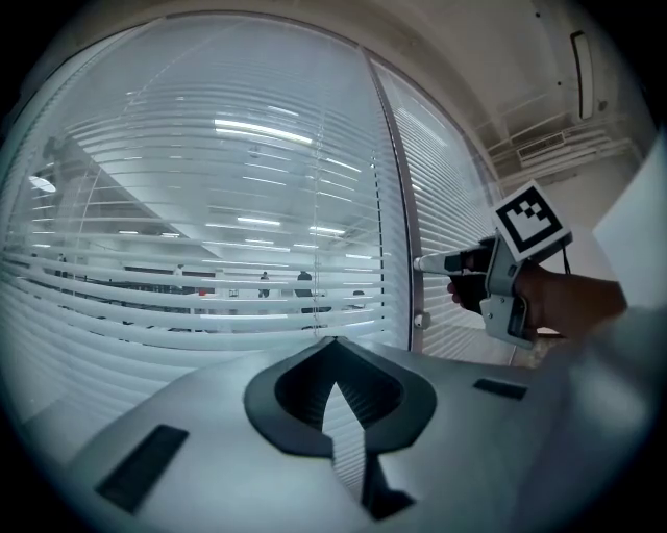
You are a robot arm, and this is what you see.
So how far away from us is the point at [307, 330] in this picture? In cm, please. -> The point at [307, 330] sits about 17.8 centimeters away.
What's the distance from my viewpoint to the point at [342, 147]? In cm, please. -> 22.7 centimeters or so.
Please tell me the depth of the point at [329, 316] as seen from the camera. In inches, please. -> 7.6 inches.
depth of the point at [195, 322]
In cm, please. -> 12.3 centimeters from the camera.
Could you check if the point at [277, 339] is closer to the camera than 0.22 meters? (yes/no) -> yes
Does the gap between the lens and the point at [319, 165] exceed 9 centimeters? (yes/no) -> yes
